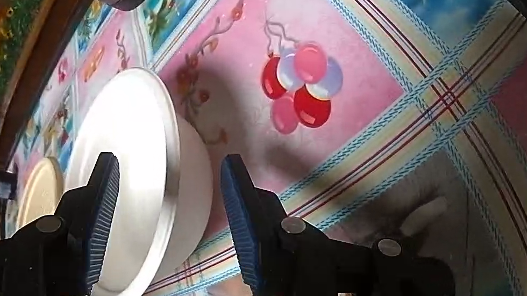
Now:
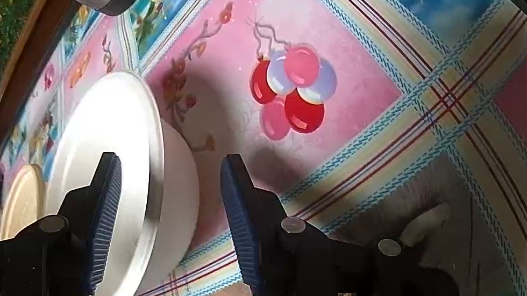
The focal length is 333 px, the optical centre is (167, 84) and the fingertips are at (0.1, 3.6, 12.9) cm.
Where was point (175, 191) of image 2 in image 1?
[189, 183]
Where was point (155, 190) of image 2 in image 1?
[173, 179]
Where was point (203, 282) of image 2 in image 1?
[216, 269]
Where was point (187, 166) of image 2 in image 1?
[201, 159]
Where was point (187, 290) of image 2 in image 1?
[201, 278]
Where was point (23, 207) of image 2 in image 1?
[40, 198]
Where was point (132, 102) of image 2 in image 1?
[146, 97]
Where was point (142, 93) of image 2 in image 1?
[157, 88]
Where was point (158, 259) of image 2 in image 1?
[175, 246]
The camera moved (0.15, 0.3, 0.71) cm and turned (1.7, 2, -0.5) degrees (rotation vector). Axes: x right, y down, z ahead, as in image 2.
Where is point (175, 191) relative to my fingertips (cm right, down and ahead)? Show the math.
Match in image 1: (189, 183)
Lens distortion: small
Without the rotation = (189, 183) rotated by (-1.7, -2, 0.5) degrees = (177, 194)
Parallax in y = 194 − 191 = 3 px, too small to triangulate
Estimated depth ≈ 13.6 cm
Right of the camera ≈ 0.3 cm
Down from the camera ≈ 4.6 cm
Offset = (right, down, depth) − fingertips = (0.3, 4.6, 13.6) − (0.1, 3.6, 12.9) = (0.2, 1.0, 0.7) cm
Is that point where the fingertips would close? maybe
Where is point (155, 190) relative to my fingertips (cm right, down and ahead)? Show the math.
Match in image 1: (173, 179)
Lens distortion: small
Without the rotation = (173, 179) rotated by (-1.7, -2, 0.5) degrees = (160, 190)
Parallax in x = 160 − 155 = 5 px, too small to triangulate
Estimated depth ≈ 11.7 cm
Right of the camera ≈ -0.4 cm
Down from the camera ≈ 3.9 cm
Offset = (right, down, depth) − fingertips = (-0.4, 3.9, 11.7) − (0.1, 3.6, 12.9) = (-0.5, 0.3, -1.2) cm
Is that point where the fingertips would close? yes
